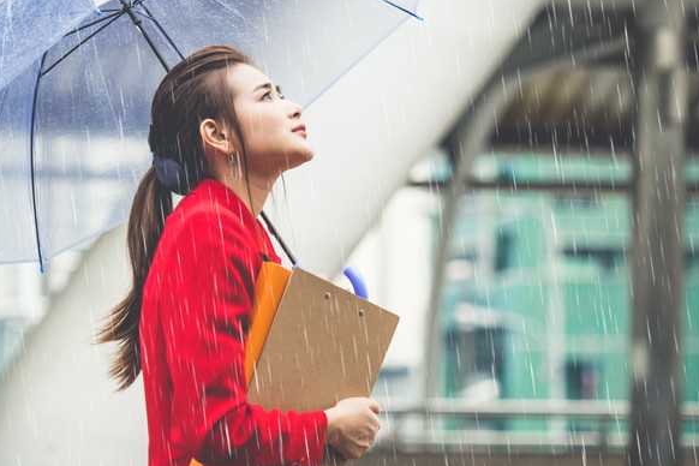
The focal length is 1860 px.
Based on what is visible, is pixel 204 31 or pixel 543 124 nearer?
pixel 204 31

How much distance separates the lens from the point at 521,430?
26899mm

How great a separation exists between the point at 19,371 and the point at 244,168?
3107 mm

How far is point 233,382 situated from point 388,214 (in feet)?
115

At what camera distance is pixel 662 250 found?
1582 cm

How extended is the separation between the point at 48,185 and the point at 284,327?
5.34ft

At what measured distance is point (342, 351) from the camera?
144 inches

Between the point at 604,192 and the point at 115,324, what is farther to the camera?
the point at 604,192

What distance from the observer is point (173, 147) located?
3.94 metres

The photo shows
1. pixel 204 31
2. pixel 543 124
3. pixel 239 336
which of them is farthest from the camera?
pixel 543 124

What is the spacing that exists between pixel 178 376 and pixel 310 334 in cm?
36

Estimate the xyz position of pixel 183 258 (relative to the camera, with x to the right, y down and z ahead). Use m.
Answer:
(-0.30, 0.05, 3.38)

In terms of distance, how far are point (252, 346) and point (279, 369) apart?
0.24ft

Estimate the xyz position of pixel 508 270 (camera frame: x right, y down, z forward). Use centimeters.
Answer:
(380, 90, 4431)

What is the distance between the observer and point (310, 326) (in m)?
3.56

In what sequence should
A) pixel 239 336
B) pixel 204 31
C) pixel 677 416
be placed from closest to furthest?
pixel 239 336
pixel 204 31
pixel 677 416

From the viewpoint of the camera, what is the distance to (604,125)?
33.7m

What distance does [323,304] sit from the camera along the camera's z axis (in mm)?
3579

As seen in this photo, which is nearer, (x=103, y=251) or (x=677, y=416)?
(x=103, y=251)

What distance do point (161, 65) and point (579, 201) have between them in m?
39.1

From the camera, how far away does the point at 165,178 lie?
392 centimetres

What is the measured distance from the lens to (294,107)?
397 cm

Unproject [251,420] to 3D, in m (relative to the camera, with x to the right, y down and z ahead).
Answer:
(-0.17, 0.33, 3.30)
